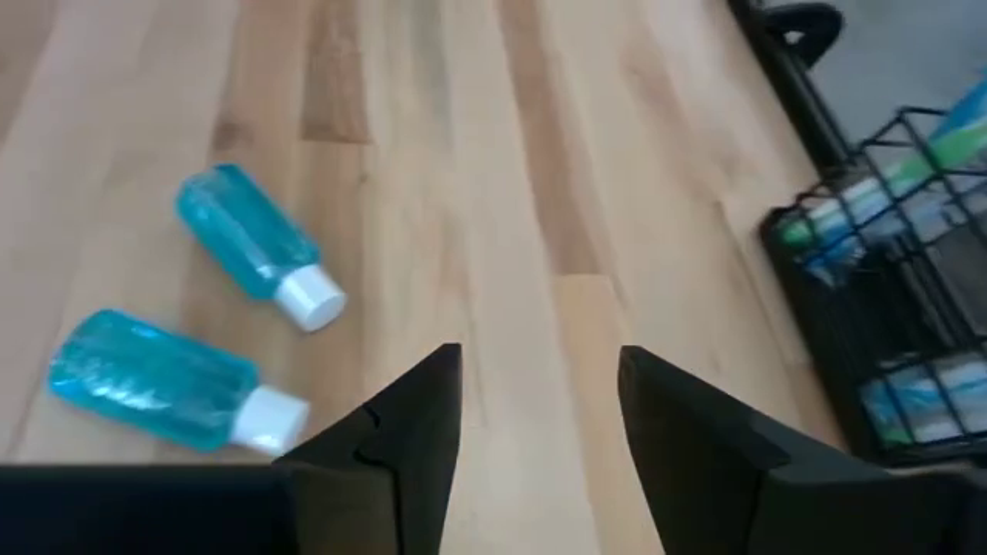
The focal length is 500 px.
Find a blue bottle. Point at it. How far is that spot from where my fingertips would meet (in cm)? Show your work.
Where the fingertips would meet: pixel (541, 363), depth ≈ 10.9 cm
Blue bottle: pixel (262, 247), depth ≈ 22.0 cm
Forward = object depth - fingertip depth = 22.0 - 10.9 = 11.1 cm
Right of the fingertips ≈ -11.2 cm
Down from the fingertips ≈ -3.2 cm
Distance = √(forward² + right² + down²) = √(11.1² + (-11.2)² + (-3.2)²) = 16.1 cm
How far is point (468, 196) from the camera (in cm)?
28.3
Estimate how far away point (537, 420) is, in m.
0.230
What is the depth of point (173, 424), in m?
0.183
